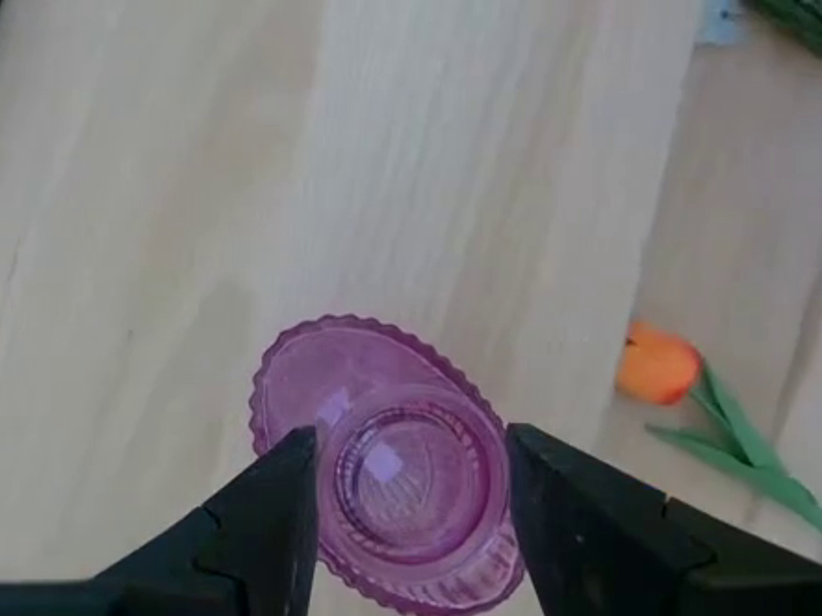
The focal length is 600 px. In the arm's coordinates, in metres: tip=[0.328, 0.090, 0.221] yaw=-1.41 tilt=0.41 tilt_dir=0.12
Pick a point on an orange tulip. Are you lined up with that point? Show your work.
Orange tulip: at (663, 360)
Spot straight below the gripper: (406, 444)
Gap right in the picture ≈ 0.152 m
Gap up in the picture ≈ 0.019 m
Picture right, in the arm's axes = (cos(yaw), sin(yaw)) = (cos(-1.41), sin(-1.41)) = (0.160, -0.987)
Picture up, in the arm's axes = (-sin(yaw), cos(yaw)) = (0.987, 0.160)
Move = gap right · picture right + gap up · picture up = 0.152 · (0.160, -0.987) + 0.019 · (0.987, 0.160) = (0.043, -0.147) m
New position = tip + move = (0.328, 0.090) + (0.043, -0.147) = (0.371, -0.057) m
Length of the move = √(0.043² + (-0.147)²) = 0.153 m
Lined up (within 0.02 m)? 0.153 ≥ 0.02, so no
